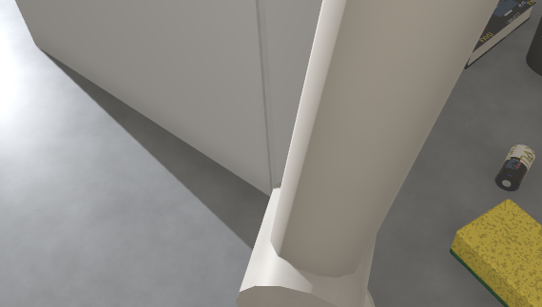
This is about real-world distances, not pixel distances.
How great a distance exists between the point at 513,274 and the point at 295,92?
263mm

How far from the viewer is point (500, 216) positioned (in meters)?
0.572

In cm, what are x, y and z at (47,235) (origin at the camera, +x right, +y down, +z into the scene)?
(-25.6, 9.3, 62.6)

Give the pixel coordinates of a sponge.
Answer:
[525,267]

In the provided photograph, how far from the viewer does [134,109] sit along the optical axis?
751mm

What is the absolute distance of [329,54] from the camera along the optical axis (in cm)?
25.3

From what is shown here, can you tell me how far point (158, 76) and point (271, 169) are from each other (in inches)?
6.73

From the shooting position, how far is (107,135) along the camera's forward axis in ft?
2.371

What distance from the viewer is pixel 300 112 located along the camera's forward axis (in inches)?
11.88

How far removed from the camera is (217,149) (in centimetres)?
66.1

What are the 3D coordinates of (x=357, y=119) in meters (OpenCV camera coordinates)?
(0.040, -0.016, 0.265)

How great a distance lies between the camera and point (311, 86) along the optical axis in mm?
280

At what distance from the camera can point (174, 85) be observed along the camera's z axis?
62.8cm

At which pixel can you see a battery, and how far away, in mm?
(514, 167), 626 mm

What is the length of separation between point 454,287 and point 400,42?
40.4 centimetres

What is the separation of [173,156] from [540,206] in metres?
0.419
